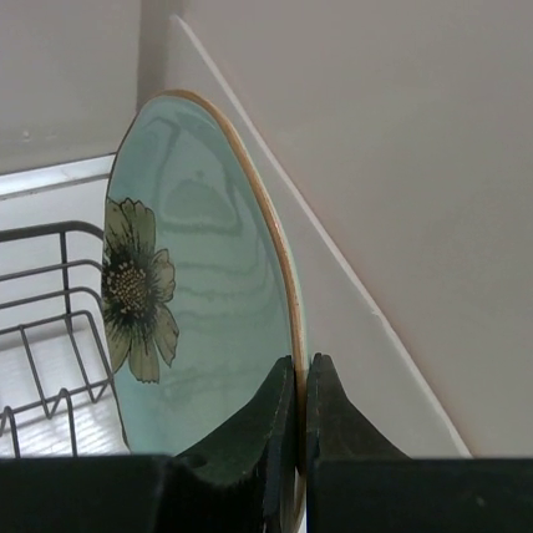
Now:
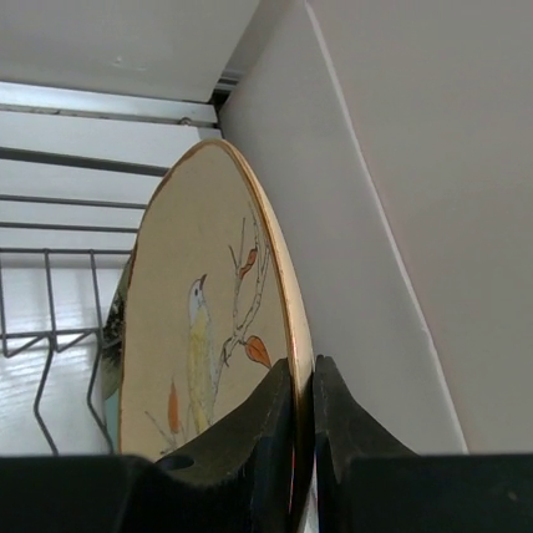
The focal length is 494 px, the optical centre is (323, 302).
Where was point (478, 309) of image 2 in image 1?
[412, 274]
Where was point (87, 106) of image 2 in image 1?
[10, 188]
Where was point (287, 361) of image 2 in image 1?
on the gripper
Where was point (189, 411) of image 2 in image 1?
hidden
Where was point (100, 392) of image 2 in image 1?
hidden
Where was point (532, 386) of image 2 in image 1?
[487, 343]
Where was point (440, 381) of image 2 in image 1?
[405, 363]
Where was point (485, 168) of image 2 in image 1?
[367, 122]
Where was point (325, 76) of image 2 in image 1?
[213, 84]
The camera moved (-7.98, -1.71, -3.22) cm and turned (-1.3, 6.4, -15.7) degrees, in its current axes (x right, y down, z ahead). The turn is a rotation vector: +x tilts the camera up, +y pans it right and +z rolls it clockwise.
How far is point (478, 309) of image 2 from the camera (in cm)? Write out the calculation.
Match in image 1: (412, 274)
Lens distortion: small
Without the rotation = (412, 274) rotated by (1.3, -6.4, 15.7) degrees = (362, 281)
Parallax in x = 362 - 478 = -116 px
Pixels from centre = 362 - 323 = 39 px
Depth = (focal length × move right - pixels from centre × move ahead) / parallax = (494 × (-7.98) - 39 × (-3.22)) / (-116) = (-3942.12 - (-125.58)) / (-116) = -3816.54 / (-116) = 32.9 cm
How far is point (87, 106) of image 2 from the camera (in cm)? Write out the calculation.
Match in image 1: (10, 188)
Lens distortion: small
Without the rotation = (10, 188) rotated by (1.3, -6.4, 15.7) degrees = (-26, 71)
Parallax in x = -26 - 87 = -113 px
Pixels from centre = -26 - 323 = -349 px
Depth = (focal length × move right - pixels from centre × move ahead) / parallax = (494 × (-7.98) - (-349) × (-3.22)) / (-113) = (-3942.12 - 1123.78) / (-113) = -5065.9 / (-113) = 44.8 cm
